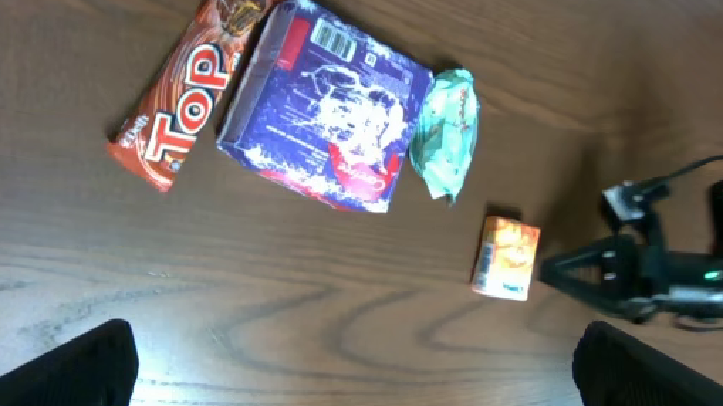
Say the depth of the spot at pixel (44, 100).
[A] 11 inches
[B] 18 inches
A

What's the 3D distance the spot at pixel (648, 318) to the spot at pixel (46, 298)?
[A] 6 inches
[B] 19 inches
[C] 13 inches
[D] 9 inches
B

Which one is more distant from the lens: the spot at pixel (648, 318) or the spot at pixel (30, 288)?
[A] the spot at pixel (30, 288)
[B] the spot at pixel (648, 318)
B

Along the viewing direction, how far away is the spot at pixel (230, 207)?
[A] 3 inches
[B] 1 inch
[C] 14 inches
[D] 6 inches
C

